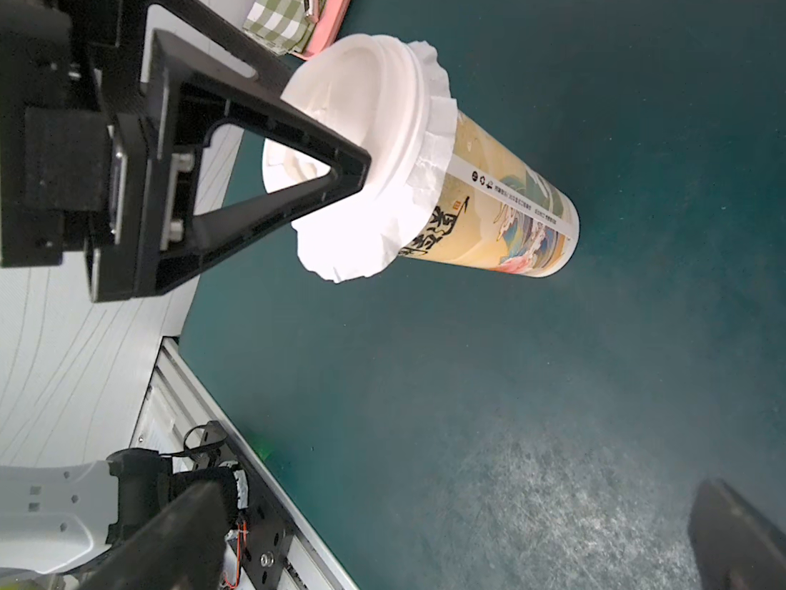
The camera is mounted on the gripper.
| fingertips to the leak-proof paper at (436, 147) | 126 mm |
